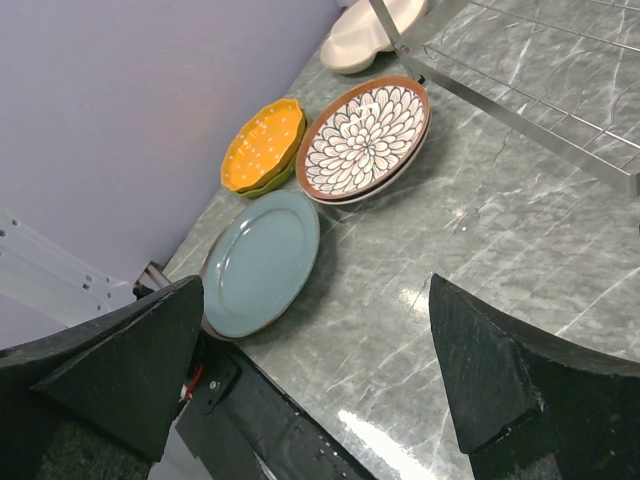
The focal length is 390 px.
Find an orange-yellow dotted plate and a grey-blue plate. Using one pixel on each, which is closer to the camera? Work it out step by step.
Orange-yellow dotted plate: pixel (267, 142), depth ≈ 71.0 cm
Grey-blue plate: pixel (258, 267), depth ≈ 55.8 cm
Comparison: 55.8 < 71.0
Closer to the camera: grey-blue plate
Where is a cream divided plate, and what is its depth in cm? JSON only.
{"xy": [356, 37], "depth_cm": 70.7}
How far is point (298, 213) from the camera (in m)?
0.542
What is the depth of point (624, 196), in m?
0.347
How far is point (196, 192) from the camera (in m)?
0.801
